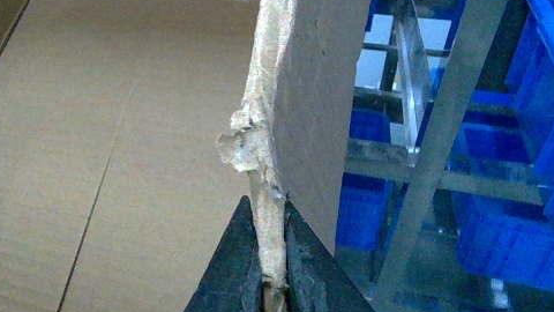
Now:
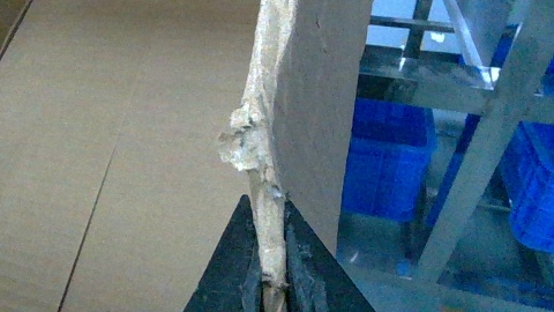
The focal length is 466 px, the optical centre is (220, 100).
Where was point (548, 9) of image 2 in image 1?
[444, 119]
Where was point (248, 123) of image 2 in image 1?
moved
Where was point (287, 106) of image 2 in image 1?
on the gripper
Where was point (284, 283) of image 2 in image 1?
on the gripper
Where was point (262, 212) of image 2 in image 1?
on the gripper
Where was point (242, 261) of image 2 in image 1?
on the gripper
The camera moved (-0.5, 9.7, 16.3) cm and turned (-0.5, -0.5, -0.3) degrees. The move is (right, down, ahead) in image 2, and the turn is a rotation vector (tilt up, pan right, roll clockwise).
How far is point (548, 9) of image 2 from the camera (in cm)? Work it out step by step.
In image 1: (444, 119)
Lens distortion: small
Without the rotation = (444, 119) rotated by (0.5, 0.5, 0.3) degrees = (449, 116)
Shift in y = 116 − 9 = 107 px
Pixels from centre = 116 − 100 = 16 px
Depth = (focal length × move down − pixels from centre × move ahead) ÷ shift = (466 × 9.7 − 16 × 16.3) ÷ 107 = (4520.2 − 260.8) ÷ 107 = 4259.4 ÷ 107 = 39.8 cm
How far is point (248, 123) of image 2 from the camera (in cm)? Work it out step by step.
In image 1: it moved, so can't triangulate
Depth by eye ≈ 8.7 cm
